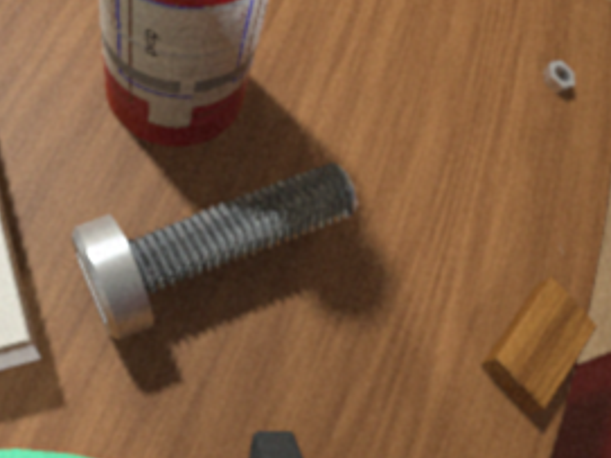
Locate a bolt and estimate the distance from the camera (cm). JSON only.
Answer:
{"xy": [201, 242], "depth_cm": 21.7}

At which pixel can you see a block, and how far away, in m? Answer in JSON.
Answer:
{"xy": [539, 346], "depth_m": 0.248}

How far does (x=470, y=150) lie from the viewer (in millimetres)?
289

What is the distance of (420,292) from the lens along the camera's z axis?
10.20 inches

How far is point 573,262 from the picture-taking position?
0.28 meters

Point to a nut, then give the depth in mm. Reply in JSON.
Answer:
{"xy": [558, 77], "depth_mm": 309}

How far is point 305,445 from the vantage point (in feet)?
0.75
